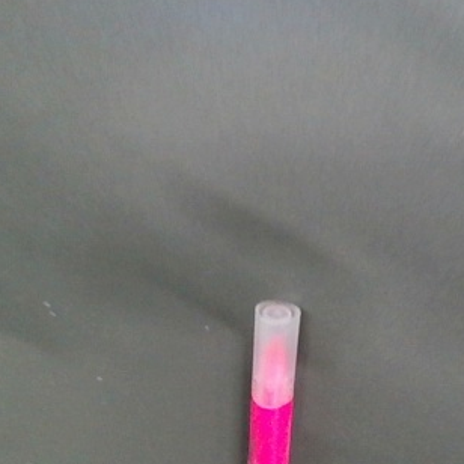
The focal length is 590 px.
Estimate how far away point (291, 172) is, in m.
0.184
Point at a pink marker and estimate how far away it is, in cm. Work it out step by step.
Position in the image: (271, 463)
Endpoints: (249, 443), (290, 445)
Apparent size = √((290 - 249)² + (445 - 443)²) = 41 px
Actual size ≈ 1.5 cm
Depth = focal length × actual size / apparent size = 590 × 1.5 / 41 = 21.6 cm
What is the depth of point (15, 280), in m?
0.212
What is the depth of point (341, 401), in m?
0.220
